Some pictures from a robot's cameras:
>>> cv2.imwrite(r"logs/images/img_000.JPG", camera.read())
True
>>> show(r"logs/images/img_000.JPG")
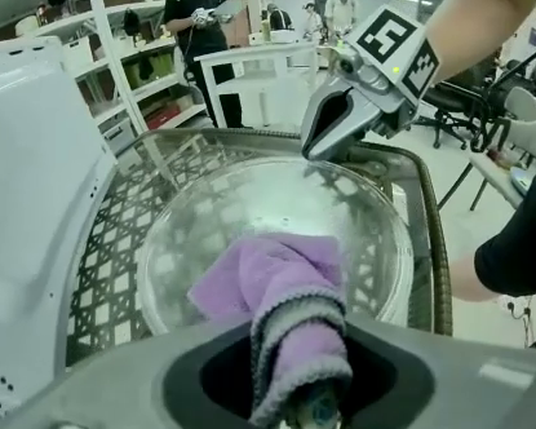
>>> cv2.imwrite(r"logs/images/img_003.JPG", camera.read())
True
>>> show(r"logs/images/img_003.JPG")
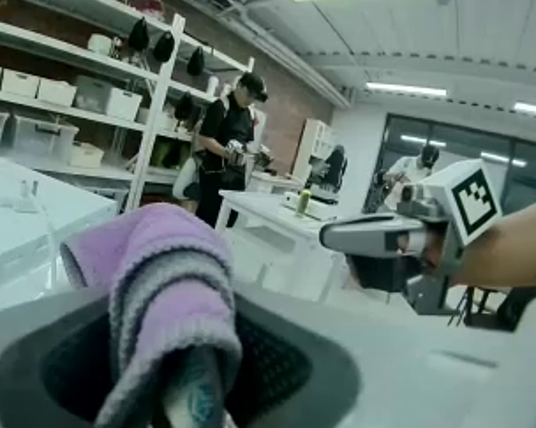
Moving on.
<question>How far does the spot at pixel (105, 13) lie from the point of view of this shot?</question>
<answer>About 1325 millimetres.</answer>
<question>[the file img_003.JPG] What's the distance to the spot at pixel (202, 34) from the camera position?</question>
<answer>About 2497 millimetres.</answer>
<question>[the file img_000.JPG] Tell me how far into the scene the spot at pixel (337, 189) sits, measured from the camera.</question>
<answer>About 225 millimetres.</answer>
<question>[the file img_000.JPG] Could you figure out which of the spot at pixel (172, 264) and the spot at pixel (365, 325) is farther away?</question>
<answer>The spot at pixel (172, 264).</answer>
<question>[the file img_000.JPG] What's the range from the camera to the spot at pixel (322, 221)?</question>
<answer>About 211 millimetres.</answer>
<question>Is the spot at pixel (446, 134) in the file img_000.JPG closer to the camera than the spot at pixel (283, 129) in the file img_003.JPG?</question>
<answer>Yes.</answer>
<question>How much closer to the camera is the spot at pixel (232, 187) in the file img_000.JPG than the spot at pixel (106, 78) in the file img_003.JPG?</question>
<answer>1616 millimetres.</answer>
